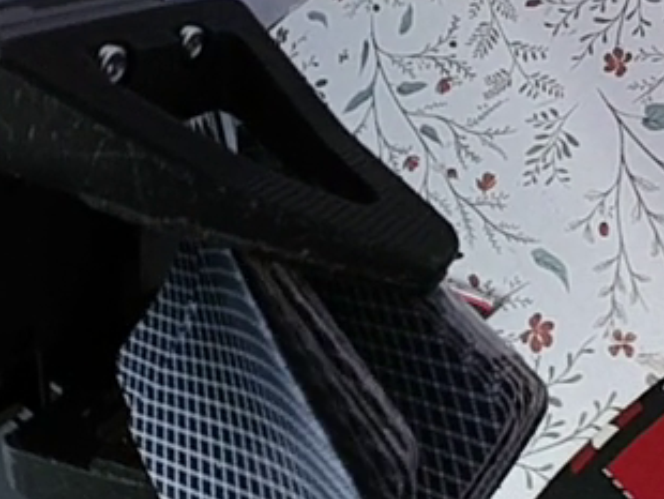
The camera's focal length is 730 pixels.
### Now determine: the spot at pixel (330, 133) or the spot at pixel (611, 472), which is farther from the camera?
spot at pixel (611, 472)

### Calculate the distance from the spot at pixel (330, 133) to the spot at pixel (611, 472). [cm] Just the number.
26.0

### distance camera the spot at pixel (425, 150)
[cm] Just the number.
45.2

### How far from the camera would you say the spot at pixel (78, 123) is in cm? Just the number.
10.3

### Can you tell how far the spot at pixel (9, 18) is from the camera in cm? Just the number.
11.3

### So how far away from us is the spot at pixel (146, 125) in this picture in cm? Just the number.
10.6

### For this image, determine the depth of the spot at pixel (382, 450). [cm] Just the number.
10.2

